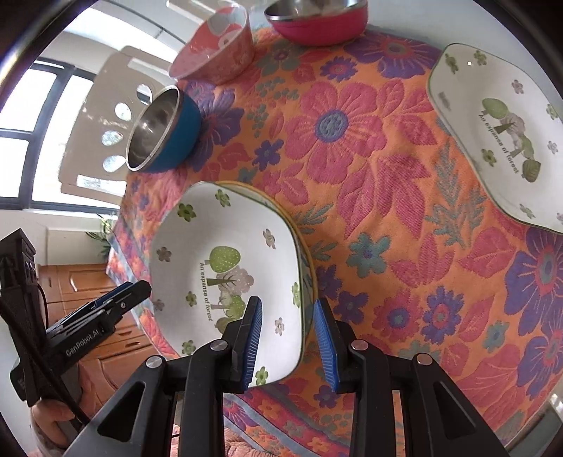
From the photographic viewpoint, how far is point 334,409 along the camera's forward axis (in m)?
0.172

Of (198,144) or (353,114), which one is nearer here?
(353,114)

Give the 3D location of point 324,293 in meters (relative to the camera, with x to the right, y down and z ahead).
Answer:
(0.034, 0.039, 0.178)

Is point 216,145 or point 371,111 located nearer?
point 371,111

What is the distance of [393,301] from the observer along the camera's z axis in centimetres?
15.1

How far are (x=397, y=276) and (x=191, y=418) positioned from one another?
0.158 meters

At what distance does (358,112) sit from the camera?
16.2 cm

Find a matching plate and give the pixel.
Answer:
(503, 133)

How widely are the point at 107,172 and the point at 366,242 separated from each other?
0.549 metres

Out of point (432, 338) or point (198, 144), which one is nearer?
point (432, 338)

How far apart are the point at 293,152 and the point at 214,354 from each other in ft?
0.591

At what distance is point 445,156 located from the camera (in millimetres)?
128

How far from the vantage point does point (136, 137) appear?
24.7 cm

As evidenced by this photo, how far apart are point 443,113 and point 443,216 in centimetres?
8.5

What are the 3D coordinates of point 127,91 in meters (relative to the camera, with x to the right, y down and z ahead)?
(-0.345, -0.341, 0.290)

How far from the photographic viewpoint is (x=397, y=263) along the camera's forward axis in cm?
15.0

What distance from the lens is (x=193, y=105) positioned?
0.211 metres

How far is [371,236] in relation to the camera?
16.0cm
